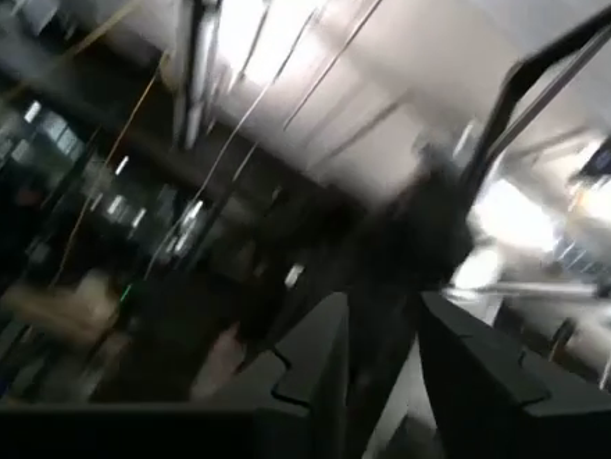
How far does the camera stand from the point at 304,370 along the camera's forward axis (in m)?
0.067

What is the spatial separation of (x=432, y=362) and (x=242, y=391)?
46 millimetres

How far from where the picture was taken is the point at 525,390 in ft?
0.191

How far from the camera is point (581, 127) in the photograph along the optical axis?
0.775 m

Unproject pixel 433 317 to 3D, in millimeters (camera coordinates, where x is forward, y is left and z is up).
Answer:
(89, -26, -18)

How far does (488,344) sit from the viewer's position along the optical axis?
7.3cm

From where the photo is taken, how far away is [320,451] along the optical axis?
0.212 feet

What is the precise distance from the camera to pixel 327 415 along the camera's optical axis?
7.0 centimetres

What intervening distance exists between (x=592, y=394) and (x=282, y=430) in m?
0.042

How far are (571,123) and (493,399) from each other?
0.878 metres

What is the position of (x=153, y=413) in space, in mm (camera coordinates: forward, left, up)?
(36, 12, -14)

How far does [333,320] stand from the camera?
3.42 inches

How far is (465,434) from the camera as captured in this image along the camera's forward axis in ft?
0.243

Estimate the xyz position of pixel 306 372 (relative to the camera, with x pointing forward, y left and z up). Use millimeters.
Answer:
(67, 0, -21)

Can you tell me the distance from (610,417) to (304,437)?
0.108ft

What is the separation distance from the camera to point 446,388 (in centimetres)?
8.3
